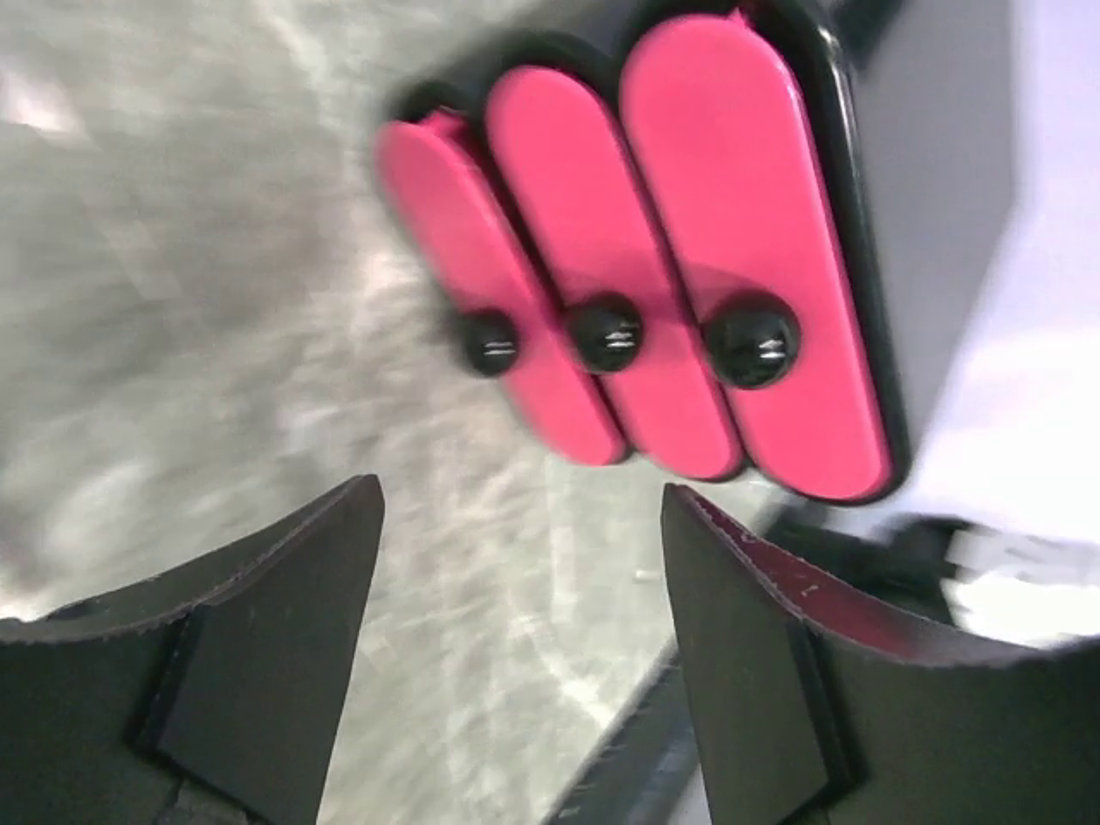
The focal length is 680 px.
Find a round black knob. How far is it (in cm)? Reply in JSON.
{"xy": [605, 325], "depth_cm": 23.5}
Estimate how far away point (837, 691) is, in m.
0.060
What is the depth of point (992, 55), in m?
0.254
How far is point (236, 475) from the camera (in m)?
0.248
